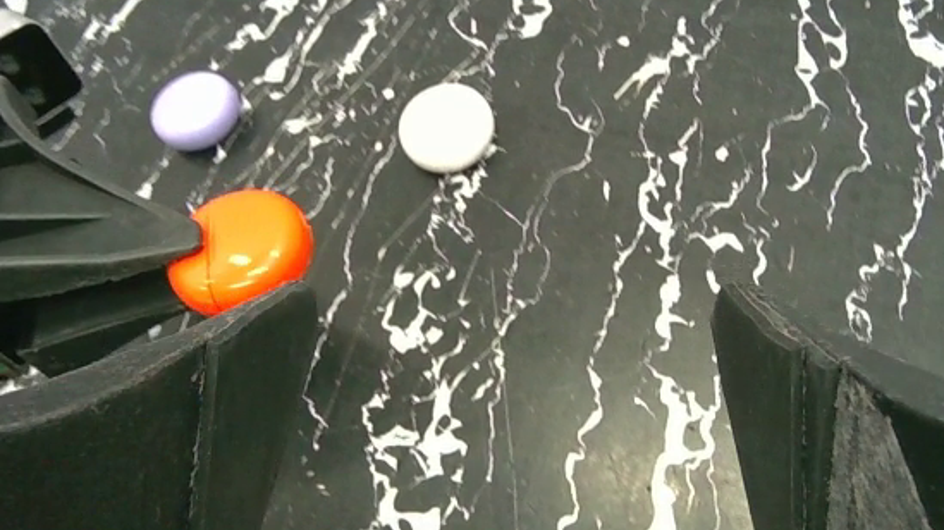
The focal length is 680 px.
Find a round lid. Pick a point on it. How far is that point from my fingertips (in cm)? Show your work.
Where the fingertips would meet: at (514, 294), depth ≈ 14.9 cm
Round lid: at (444, 129), depth ≈ 34.2 cm
Ahead = object depth - fingertip depth = 34.2 - 14.9 = 19.3 cm
Right of the fingertips ≈ -4.6 cm
Down from the fingertips ≈ -6.1 cm
Distance = √(ahead² + right² + down²) = √(19.3² + (-4.6)² + (-6.1)²) = 20.8 cm
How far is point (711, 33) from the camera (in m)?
0.369
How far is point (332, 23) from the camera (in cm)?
42.2
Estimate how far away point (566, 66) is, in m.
0.375
